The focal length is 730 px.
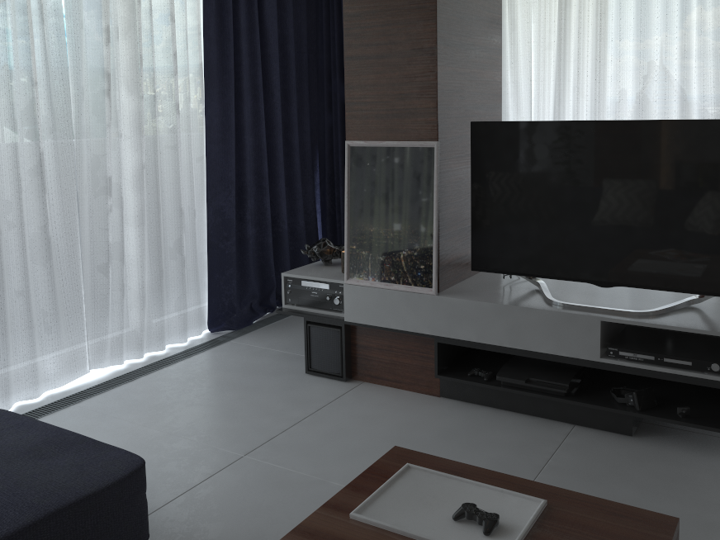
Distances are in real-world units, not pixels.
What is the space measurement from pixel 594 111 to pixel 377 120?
63.1 inches

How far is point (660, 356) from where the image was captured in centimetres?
288

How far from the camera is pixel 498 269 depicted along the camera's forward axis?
3387 millimetres

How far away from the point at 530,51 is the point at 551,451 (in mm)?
2554

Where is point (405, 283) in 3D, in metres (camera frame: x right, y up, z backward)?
(0.22, -0.06, -3.45)

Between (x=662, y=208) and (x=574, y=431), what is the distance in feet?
3.27

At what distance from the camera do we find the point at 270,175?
491 cm

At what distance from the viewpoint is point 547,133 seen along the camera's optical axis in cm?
313

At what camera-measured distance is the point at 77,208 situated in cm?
365

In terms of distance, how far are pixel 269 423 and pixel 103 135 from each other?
169 centimetres

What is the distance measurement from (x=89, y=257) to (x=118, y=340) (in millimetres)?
493

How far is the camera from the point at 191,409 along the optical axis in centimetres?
344

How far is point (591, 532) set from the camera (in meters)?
1.81

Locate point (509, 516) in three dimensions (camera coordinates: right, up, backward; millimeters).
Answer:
(371, -605, -1876)

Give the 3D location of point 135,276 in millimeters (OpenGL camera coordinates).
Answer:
(-1230, -31, -4027)

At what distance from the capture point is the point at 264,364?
13.2ft

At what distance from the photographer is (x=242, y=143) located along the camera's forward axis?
460 cm

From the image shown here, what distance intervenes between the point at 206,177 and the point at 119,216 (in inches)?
26.3

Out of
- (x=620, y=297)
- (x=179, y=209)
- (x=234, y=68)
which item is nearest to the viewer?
(x=620, y=297)

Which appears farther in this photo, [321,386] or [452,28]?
[321,386]

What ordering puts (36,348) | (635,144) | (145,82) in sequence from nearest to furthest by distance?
(635,144), (36,348), (145,82)

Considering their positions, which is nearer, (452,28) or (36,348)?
(452,28)

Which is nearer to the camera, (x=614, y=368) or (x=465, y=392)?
(x=614, y=368)
